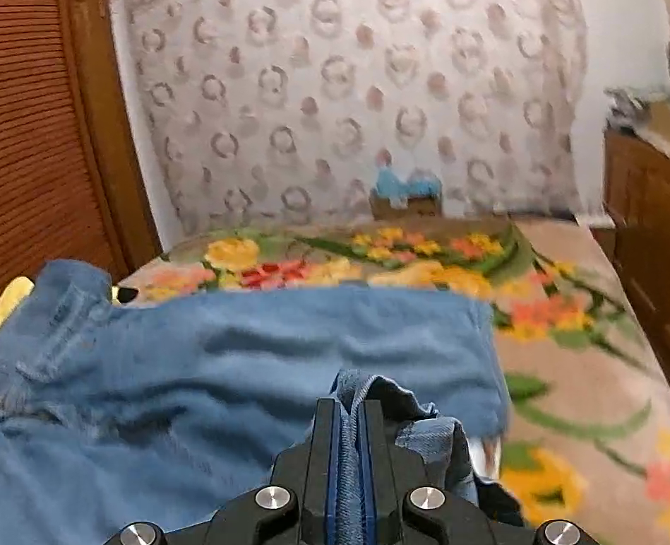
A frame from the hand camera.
Q: Could you estimate how far the point at (461,154) is from the camera?
A: I'd estimate 2.00 metres.
Q: Could you estimate how far the point at (483,57) is from the camera?
A: I'd estimate 1.79 metres.
Q: Could you estimate how far the point at (284,118) is from the camera?
A: I'd estimate 2.11 metres.
Q: Could you estimate how far the point at (356,92) is from the camera?
A: I'd estimate 2.00 metres.
Q: Could you estimate how far the point at (284,107) is from the camera?
A: I'd estimate 2.09 metres.
Q: Could you estimate how far the point at (567,193) is from the camera?
A: I'd estimate 1.92 metres.
Q: Camera distance of the point at (103,229)?
A: 1.40 metres, roughly.
Q: How far is it from the point at (567,193) over to the point at (483,57)?
A: About 0.75 metres.
